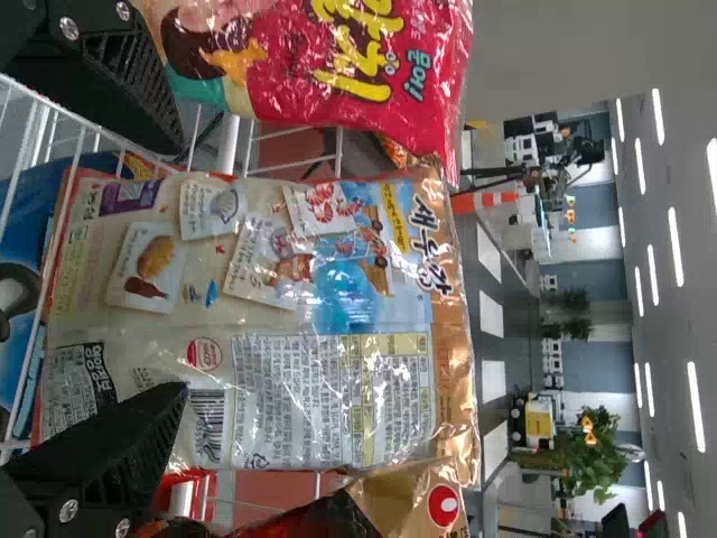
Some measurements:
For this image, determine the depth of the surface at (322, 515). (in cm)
I'd say 17.9 centimetres.
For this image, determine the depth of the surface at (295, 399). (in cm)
I'd say 18.9 centimetres.
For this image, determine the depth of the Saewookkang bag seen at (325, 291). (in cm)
I'd say 19.9 centimetres.
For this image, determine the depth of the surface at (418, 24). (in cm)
I'd say 25.9 centimetres.
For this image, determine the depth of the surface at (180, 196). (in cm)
I'd say 20.4 centimetres.
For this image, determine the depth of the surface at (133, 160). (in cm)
I'd say 26.1 centimetres.
